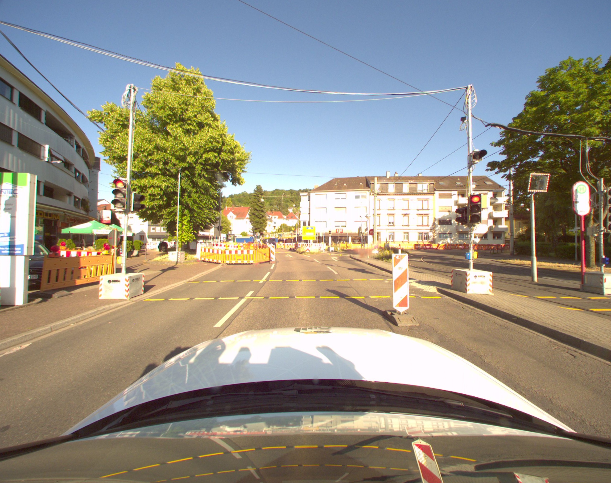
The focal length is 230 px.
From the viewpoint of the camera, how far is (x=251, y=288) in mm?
7537

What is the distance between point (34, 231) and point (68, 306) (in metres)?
1.94

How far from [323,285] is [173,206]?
14.7m

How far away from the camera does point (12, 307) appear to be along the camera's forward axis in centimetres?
504

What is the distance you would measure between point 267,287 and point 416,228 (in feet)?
150

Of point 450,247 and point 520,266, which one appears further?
point 450,247

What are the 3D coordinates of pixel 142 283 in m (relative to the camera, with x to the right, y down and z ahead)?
(-5.00, 1.26, 6.81)

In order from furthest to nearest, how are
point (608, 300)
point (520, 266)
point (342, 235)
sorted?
point (342, 235), point (520, 266), point (608, 300)

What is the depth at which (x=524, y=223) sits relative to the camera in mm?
53634

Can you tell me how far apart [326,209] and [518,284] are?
1652 inches

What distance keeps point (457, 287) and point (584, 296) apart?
3812mm

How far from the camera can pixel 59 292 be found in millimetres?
6372

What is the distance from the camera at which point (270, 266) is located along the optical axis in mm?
14023

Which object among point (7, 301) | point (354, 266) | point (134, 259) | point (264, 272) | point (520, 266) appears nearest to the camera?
point (7, 301)

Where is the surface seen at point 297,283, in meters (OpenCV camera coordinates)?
(-0.44, 1.54, 8.21)

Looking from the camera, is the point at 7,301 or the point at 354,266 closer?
the point at 7,301

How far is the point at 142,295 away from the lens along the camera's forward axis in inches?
267

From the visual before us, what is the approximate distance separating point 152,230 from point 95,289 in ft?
209

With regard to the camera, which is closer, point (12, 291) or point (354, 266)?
point (12, 291)

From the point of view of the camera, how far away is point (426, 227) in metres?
46.9

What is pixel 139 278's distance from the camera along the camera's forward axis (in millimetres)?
6706

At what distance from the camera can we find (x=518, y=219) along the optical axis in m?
53.8

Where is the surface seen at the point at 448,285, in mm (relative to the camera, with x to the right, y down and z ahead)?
(4542, 1460, 7484)
